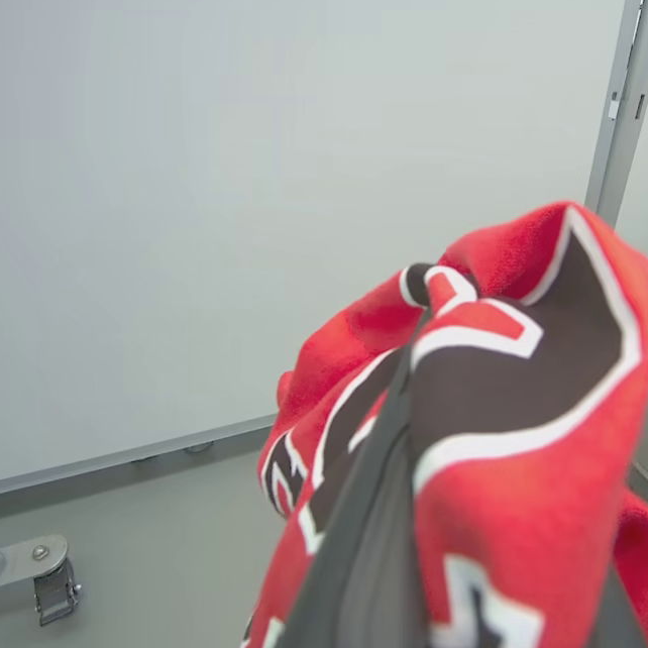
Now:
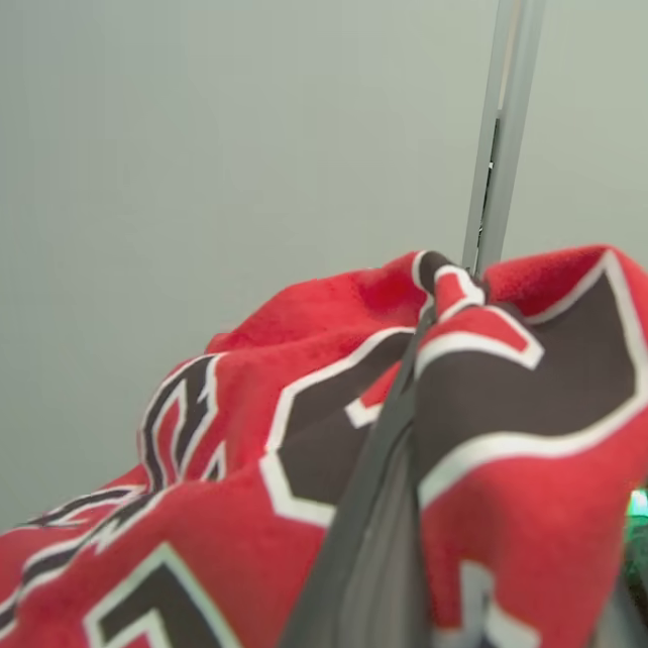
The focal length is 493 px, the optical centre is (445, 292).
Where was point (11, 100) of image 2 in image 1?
out of view
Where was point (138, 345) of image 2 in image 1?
[271, 175]
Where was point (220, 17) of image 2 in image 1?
out of view
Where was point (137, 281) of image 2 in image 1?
[265, 102]
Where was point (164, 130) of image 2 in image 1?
out of view
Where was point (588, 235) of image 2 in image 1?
out of view
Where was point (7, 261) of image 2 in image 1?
[137, 79]
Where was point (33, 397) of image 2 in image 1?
[180, 226]
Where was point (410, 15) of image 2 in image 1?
out of view
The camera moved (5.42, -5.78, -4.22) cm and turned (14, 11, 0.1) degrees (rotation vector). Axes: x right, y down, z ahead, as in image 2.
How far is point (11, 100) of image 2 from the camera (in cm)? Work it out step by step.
In image 1: out of view, so can't triangulate
Estimated depth ≈ 40.8 cm
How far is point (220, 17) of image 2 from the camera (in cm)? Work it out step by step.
In image 1: out of view, so can't triangulate
Estimated depth ≈ 48.4 cm
